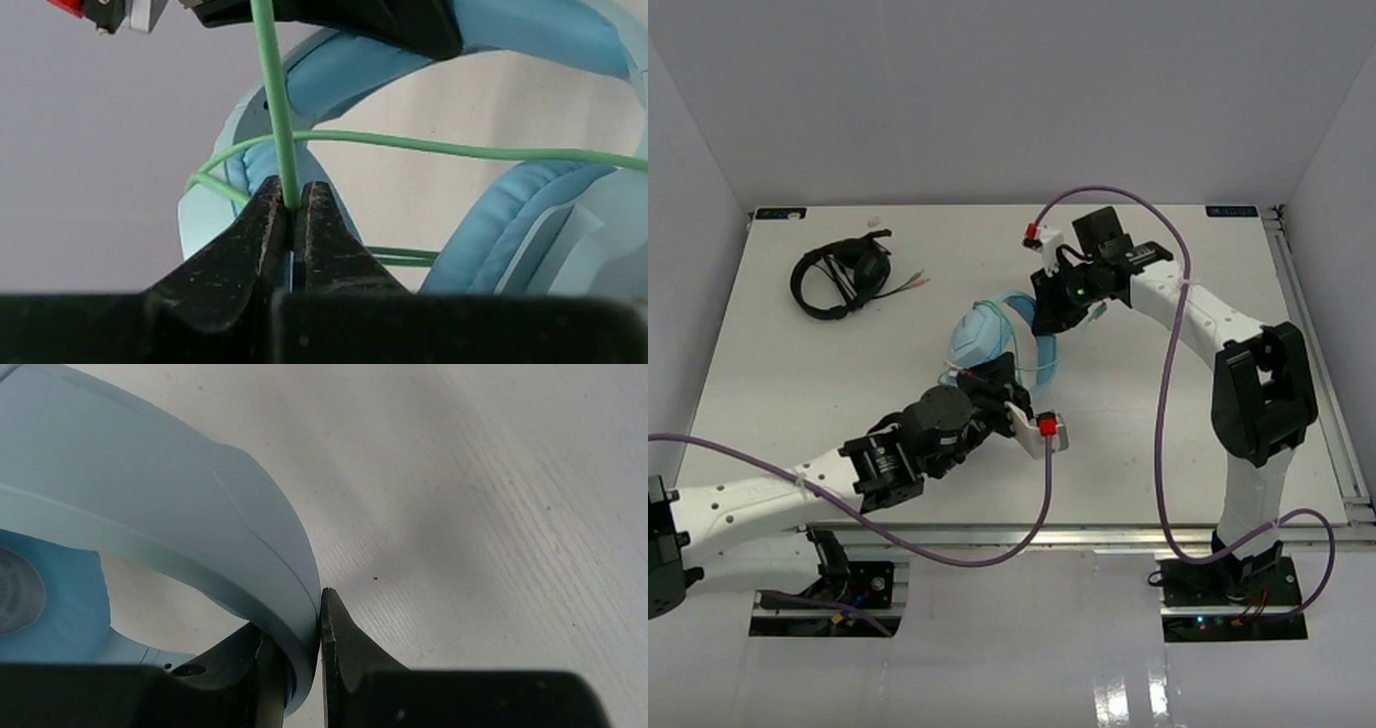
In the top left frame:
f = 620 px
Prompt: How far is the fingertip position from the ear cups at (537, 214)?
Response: 6.8 centimetres

